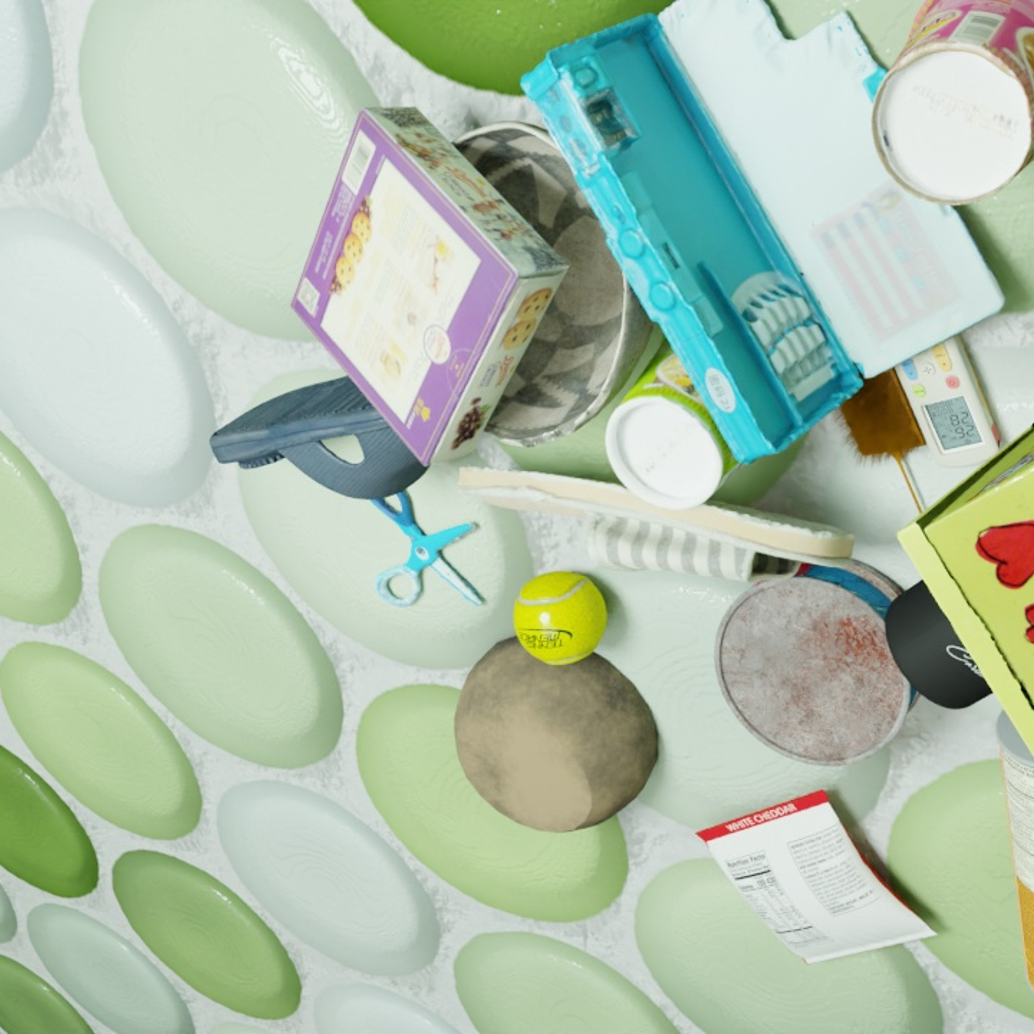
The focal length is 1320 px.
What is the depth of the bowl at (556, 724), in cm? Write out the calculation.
Edge pixels: (453, 731), (657, 731)
Physical size ≈ 15.6 cm
Size in the image = 657 - 453 = 204 px
Distance = focal length · physical size / size in the image = 1320 · 15.6 / 204 = 100.9 cm
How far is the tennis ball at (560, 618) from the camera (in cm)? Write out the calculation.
Edge pixels: (513, 618), (608, 618)
Physical size ≈ 6.7 cm
Size in the image = 608 - 513 = 95 px
Distance = focal length · physical size / size in the image = 1320 · 6.7 / 95 = 93.1 cm
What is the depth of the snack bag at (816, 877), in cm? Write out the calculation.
Edge pixels: (698, 833), (933, 935)
Physical size ≈ 19.2 cm
Size in the image = √((933 - 698)² + (935 - 833)²) = 256 px
Distance = focal length · physical size / size in the image = 1320 · 19.2 / 256 = 99.0 cm
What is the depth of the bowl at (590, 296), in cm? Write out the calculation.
Edge pixels: (520, 122), (557, 440)
Physical size ≈ 18.6 cm
Size in the image = √((557 - 520)² + (440 - 122)²) = 320 px
Distance = focal length · physical size / size in the image = 1320 · 18.6 / 320 = 76.7 cm
